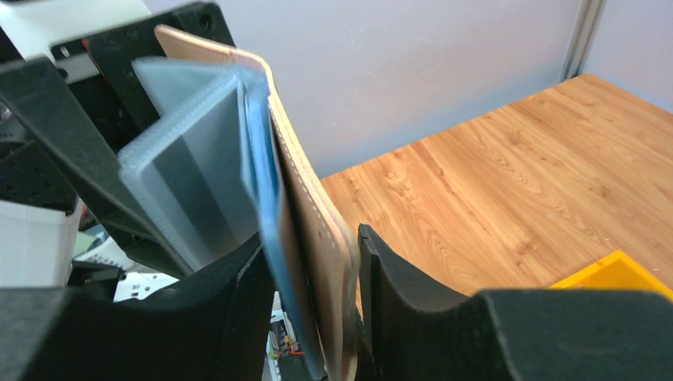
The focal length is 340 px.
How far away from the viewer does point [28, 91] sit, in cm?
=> I'd estimate 13 cm.
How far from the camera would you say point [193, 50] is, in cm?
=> Approximately 15 cm.
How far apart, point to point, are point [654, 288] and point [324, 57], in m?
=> Looks like 0.56 m.
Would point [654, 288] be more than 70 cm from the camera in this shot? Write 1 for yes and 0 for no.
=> 0
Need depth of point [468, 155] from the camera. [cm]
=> It's 69 cm away.
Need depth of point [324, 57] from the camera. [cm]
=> 60 cm or so.
